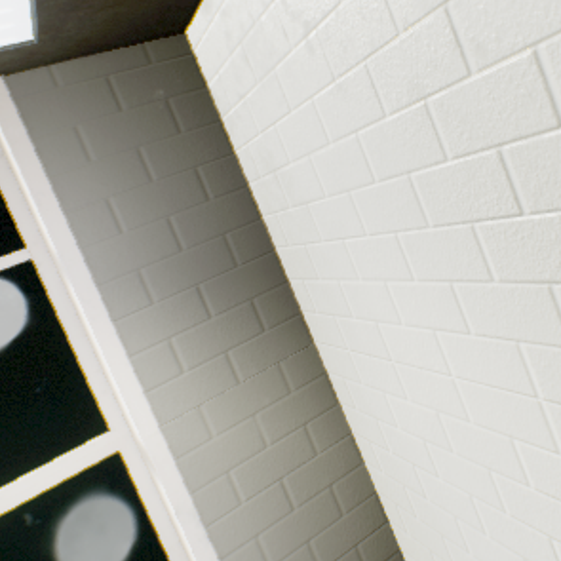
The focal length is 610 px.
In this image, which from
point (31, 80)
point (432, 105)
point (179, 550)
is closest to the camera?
point (432, 105)

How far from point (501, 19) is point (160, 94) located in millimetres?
1999

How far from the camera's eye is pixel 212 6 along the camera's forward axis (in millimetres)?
2429

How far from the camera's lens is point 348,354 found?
2.71m

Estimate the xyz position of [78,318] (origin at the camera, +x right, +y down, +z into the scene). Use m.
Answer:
(-0.85, 0.14, 2.89)

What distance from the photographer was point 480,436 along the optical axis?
193 cm

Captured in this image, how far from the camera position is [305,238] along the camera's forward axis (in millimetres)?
2589

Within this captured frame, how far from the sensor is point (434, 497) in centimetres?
251

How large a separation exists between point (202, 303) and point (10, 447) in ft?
3.11

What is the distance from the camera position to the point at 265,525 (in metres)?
3.00

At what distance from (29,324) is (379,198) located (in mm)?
1736

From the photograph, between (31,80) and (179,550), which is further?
(179,550)

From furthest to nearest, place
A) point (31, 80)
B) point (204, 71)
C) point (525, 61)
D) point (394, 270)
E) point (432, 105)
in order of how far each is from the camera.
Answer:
point (204, 71) → point (31, 80) → point (394, 270) → point (432, 105) → point (525, 61)

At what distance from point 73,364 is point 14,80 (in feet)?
4.02

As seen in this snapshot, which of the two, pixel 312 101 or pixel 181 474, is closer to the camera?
pixel 312 101

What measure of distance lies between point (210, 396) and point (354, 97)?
166 cm

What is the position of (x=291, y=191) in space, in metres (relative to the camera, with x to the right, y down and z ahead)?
(0.06, -0.37, 2.50)

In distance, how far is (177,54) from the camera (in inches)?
112

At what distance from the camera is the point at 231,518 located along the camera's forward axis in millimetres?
2955

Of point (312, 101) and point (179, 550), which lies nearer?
point (312, 101)

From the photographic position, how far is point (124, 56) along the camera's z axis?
9.08ft

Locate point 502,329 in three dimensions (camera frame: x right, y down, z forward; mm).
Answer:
(592, 130, 1561)

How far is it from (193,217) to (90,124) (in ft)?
1.91
